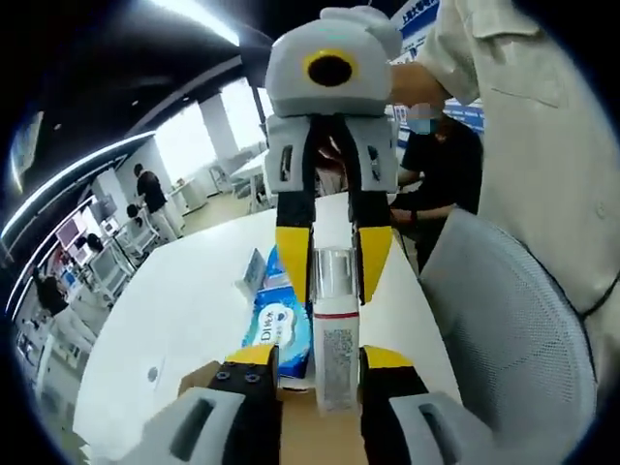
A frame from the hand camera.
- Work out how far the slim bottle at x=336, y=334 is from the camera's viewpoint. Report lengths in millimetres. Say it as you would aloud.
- One hundred eleven millimetres
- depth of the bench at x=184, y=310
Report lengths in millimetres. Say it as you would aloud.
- Four hundred forty-six millimetres
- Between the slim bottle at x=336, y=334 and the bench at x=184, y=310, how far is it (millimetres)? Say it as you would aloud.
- Five hundred thirteen millimetres
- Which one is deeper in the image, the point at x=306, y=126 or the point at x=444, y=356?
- The point at x=444, y=356
